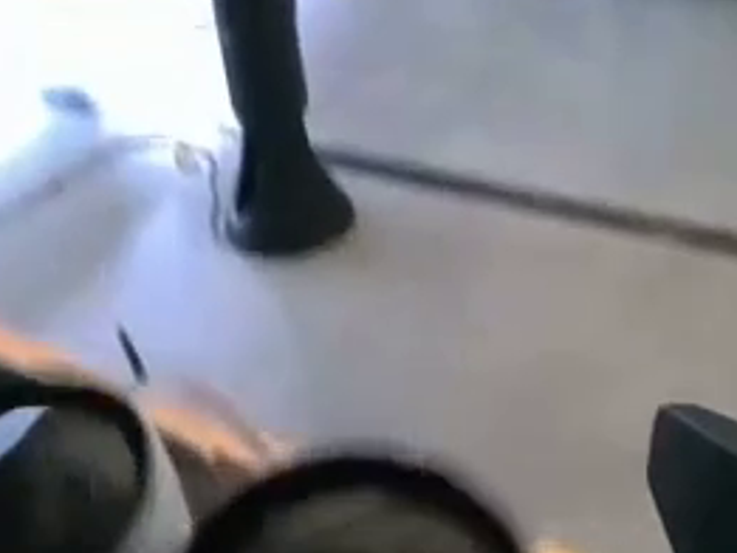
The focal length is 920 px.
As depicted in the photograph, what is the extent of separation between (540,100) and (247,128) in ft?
2.637

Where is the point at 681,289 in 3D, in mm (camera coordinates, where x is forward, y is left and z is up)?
(1677, -547, -23)

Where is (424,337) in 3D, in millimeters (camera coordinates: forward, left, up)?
(1626, -94, -106)

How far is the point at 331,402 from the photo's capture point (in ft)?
4.999

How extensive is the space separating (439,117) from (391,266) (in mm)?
547

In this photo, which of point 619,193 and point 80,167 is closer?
point 619,193

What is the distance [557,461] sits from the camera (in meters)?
1.407

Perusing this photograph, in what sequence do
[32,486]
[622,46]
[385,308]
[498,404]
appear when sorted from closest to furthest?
[32,486] → [498,404] → [385,308] → [622,46]

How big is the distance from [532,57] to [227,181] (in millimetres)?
857

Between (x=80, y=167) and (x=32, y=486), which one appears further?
(x=80, y=167)

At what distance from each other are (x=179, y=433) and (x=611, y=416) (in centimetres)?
121.8

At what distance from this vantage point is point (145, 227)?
1930mm

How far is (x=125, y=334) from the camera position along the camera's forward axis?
1.680 metres

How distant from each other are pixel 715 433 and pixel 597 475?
1.347m

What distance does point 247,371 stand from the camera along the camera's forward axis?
1.593 meters

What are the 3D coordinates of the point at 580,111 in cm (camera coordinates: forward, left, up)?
(215.1, -47.6, 37.6)

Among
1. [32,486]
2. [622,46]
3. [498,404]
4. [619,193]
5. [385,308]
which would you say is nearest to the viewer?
[32,486]

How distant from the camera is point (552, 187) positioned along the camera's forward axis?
1.933m

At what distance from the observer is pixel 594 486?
53.87 inches

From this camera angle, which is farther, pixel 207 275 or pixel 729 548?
pixel 207 275

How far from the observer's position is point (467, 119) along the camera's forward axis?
215.9cm

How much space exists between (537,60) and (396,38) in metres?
0.393

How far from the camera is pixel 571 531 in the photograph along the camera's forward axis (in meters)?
1.312
